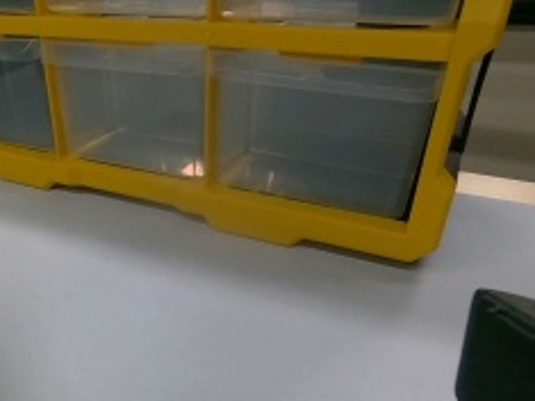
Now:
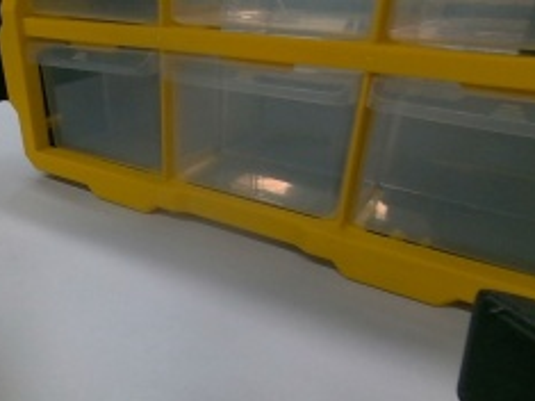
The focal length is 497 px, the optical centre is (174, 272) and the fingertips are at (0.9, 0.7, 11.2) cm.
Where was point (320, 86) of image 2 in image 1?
[174, 61]
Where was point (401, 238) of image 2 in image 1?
[258, 191]
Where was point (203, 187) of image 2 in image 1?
[94, 162]
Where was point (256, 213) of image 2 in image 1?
[138, 180]
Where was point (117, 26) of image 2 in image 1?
[0, 16]
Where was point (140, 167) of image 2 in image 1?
[39, 148]
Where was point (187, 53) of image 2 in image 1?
[64, 38]
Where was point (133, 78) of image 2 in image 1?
[21, 65]
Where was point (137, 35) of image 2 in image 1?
[19, 24]
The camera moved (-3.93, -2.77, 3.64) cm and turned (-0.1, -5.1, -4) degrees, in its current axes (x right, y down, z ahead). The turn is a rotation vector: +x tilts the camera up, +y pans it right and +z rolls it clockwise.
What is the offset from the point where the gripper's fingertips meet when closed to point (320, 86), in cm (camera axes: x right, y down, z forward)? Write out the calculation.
Same point in image 1: (174, 61)
Lens distortion: small
Without the rotation = (174, 61) rotated by (0.1, 5.1, 4) degrees = (233, 61)
Shift in x = 233 - 320 = -87 px
Pixels from centre = 233 - 174 = 59 px
Depth = (focal length * move right - pixels from centre * move ahead) / shift = (497 * (-3.93) - 59 * 3.64) / (-87) = (-1953.21 - 214.76) / (-87) = -2167.97 / (-87) = 24.9 cm
Right of the camera = (x - centre x) * depth / focal length = (320 - 174) * 24.9 / 497 = 7.3 cm
Down from the camera = (y - centre y) * depth / focal length = (86 - 272) * 24.9 / 497 = -9.3 cm
Offset = (right, down, depth) - fingertips = (7.3, -9.3, 24.9) - (0.9, 0.7, 11.2) = (6.4, -10.0, 13.7) cm
Between the fingers? no
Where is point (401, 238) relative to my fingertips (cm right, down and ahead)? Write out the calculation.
Same point in image 1: (258, 191)
Lens distortion: small
Without the rotation = (258, 191) rotated by (0.1, 5.1, 4) degrees = (310, 196)
Shift in x = 310 - 401 = -91 px
Pixels from centre = 310 - 174 = 136 px
Depth = (focal length * move right - pixels from centre * move ahead) / shift = (497 * (-3.93) - 136 * 3.64) / (-91) = (-1953.21 - 495.04) / (-91) = -2448.25 / (-91) = 26.9 cm
Right of the camera = (x - centre x) * depth / focal length = (401 - 174) * 26.9 / 497 = 12.3 cm
Down from the camera = (y - centre y) * depth / focal length = (238 - 272) * 26.9 / 497 = -1.8 cm
Offset = (right, down, depth) - fingertips = (12.3, -1.8, 26.9) - (0.9, 0.7, 11.2) = (11.4, -2.5, 15.7) cm
Between the fingers? no
